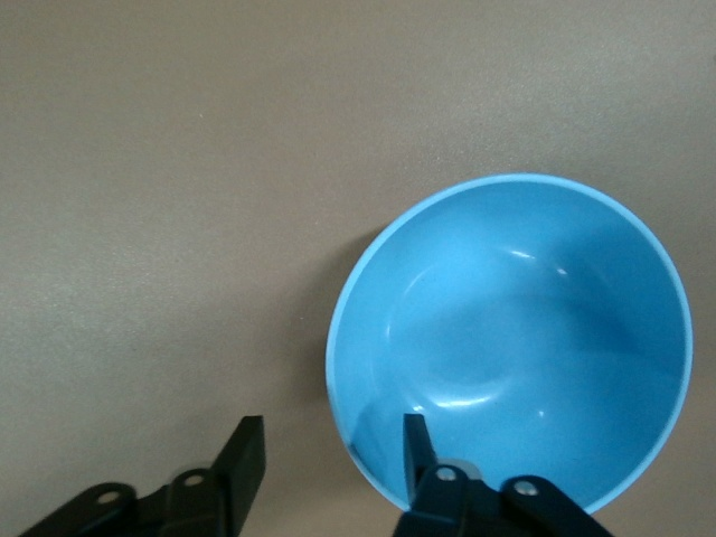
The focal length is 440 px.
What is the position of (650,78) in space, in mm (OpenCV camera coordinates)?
(135, -91, 201)

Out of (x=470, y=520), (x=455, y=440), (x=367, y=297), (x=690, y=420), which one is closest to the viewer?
(x=470, y=520)

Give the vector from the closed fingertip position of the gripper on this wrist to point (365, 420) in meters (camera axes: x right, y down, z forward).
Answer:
(0.012, -0.005, 0.005)

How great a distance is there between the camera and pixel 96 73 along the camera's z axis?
7.41 inches

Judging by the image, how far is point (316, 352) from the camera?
0.20 m

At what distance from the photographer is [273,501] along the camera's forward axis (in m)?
0.21

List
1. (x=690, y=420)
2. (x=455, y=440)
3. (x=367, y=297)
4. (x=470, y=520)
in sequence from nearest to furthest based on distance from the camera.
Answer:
1. (x=470, y=520)
2. (x=367, y=297)
3. (x=455, y=440)
4. (x=690, y=420)

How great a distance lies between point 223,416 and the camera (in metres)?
0.21

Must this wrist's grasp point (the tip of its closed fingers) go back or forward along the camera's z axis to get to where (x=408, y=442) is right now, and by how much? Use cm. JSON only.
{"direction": "back", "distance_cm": 2.8}

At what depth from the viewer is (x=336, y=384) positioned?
151mm

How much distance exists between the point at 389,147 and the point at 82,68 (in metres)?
0.14

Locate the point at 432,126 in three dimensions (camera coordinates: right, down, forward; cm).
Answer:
(3.2, -6.7, 19.8)

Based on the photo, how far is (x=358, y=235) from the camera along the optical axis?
0.658ft

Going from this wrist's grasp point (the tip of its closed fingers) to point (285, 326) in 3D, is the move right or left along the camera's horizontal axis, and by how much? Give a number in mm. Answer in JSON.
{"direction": "left", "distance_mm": 25}

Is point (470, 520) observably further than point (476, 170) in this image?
No

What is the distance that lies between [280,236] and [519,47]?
139mm

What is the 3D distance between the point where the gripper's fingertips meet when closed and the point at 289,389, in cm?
4.9

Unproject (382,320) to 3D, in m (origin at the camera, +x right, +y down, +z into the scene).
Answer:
(0.009, 0.021, 0.190)

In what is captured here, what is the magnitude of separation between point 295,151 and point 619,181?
153 millimetres

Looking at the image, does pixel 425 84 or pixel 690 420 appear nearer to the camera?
pixel 425 84

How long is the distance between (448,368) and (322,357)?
0.06 meters

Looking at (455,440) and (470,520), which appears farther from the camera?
(455,440)

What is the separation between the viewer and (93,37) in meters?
0.19

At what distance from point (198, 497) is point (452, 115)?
17.7cm

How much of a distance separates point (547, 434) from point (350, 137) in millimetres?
159

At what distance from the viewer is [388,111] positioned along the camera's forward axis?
0.20 m

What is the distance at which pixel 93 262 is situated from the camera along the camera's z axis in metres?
0.20
